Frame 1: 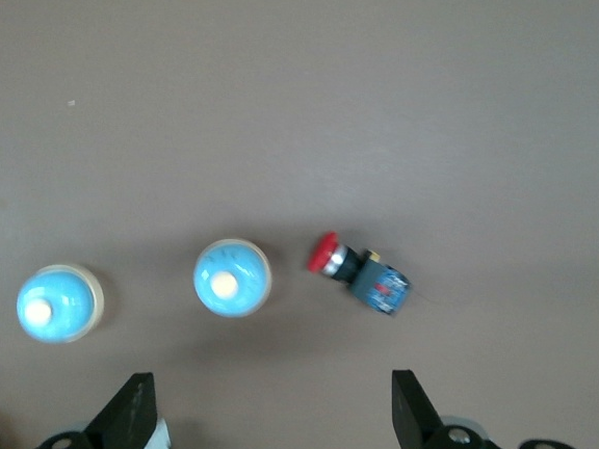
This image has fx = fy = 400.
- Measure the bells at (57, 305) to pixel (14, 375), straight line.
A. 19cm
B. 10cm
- B
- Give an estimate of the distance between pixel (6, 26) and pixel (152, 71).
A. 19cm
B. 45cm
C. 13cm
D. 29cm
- C
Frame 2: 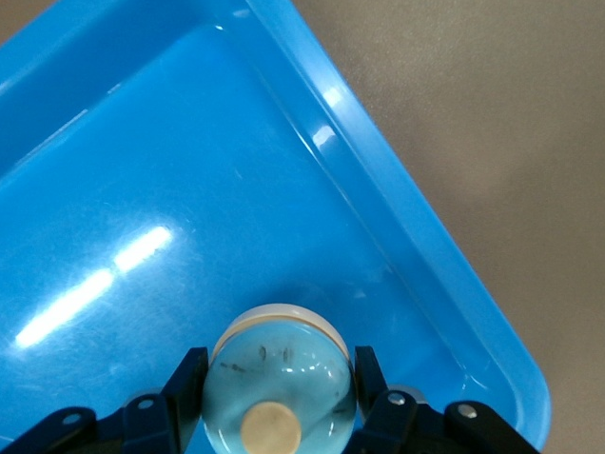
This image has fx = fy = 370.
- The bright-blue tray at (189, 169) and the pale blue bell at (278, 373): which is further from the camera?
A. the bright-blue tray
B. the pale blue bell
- A
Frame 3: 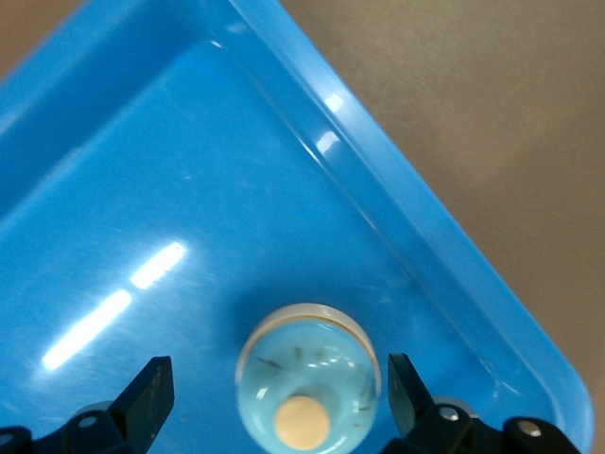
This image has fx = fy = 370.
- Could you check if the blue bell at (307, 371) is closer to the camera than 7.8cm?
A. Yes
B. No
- B
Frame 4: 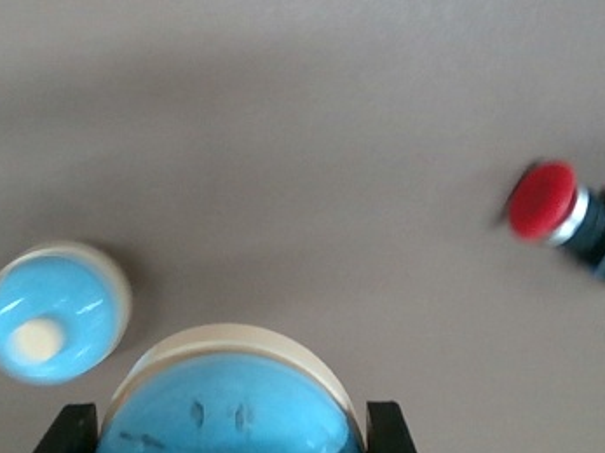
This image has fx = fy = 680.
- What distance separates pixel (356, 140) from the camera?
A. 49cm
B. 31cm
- B
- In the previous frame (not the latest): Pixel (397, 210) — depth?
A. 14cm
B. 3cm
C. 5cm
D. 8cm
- A
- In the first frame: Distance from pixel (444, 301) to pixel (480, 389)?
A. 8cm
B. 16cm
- A
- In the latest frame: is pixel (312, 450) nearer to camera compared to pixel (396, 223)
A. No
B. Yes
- B
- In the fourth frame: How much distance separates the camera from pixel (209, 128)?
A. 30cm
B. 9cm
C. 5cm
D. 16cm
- A
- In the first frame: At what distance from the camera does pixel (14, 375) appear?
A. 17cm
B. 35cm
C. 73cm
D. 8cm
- B
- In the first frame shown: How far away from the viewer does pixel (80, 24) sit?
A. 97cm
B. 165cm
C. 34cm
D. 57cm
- C
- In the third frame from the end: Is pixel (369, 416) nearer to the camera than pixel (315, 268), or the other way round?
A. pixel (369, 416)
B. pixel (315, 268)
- A
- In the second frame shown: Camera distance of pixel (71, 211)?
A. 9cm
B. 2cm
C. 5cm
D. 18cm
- D
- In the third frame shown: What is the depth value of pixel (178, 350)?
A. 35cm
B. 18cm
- B
